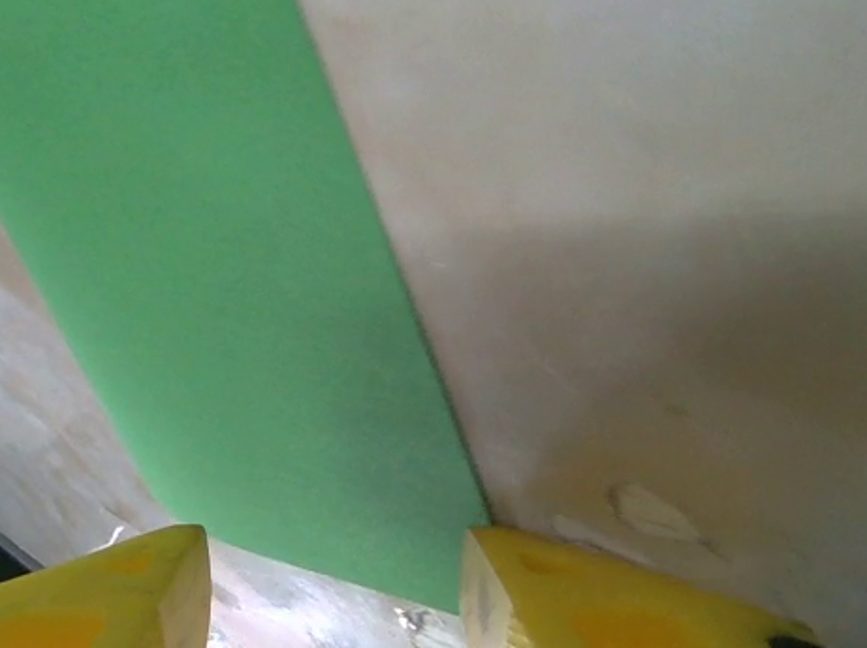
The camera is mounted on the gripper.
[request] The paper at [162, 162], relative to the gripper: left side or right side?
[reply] left
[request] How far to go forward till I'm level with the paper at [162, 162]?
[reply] 2.7 centimeters
